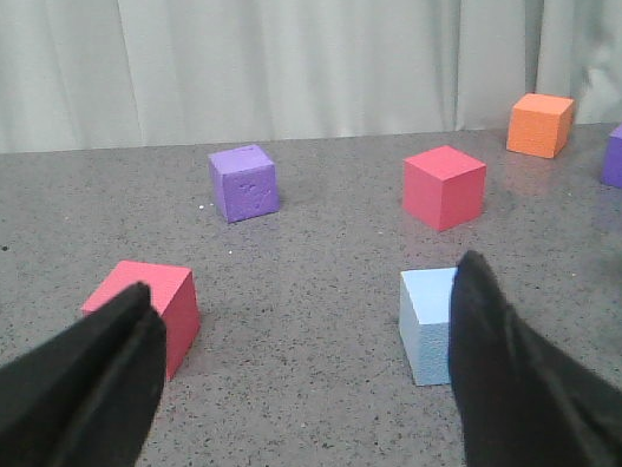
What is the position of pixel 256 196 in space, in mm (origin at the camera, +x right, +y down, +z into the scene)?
(-59, -40, 626)

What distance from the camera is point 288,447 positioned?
0.389 metres

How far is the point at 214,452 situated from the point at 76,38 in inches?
22.67

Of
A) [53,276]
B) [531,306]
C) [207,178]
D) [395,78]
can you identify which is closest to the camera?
[531,306]

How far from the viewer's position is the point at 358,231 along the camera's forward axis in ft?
1.982

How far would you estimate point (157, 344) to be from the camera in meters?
0.105

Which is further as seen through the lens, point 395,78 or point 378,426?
point 395,78

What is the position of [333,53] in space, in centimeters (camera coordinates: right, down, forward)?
(3.0, -24.0, 75.9)

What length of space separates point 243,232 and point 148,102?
0.290 meters

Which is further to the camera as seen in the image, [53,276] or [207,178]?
[207,178]

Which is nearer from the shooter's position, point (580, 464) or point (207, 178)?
point (580, 464)

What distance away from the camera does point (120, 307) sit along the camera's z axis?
96 mm

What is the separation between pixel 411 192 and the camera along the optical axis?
61.6cm

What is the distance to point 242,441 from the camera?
395 millimetres

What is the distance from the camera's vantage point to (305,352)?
1.514 feet

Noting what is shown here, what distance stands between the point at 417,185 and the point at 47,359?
21.51 inches

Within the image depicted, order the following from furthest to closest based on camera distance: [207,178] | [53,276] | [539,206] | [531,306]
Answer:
1. [207,178]
2. [539,206]
3. [53,276]
4. [531,306]

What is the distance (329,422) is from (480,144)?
49.4 cm

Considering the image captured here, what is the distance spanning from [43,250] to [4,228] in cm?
7.9

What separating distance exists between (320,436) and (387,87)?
1.714ft

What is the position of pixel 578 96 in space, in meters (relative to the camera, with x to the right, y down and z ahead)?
(0.380, -0.195, 0.810)

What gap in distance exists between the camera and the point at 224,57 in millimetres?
757

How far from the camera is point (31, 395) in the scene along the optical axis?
73 mm
